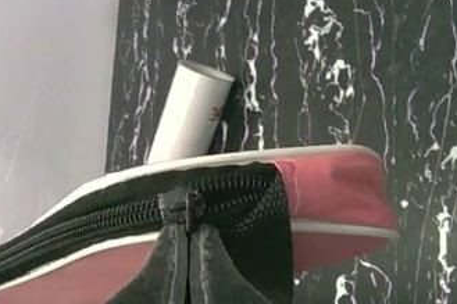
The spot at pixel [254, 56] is 0 cm above the table.
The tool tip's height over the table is 29 cm.
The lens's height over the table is 37 cm.
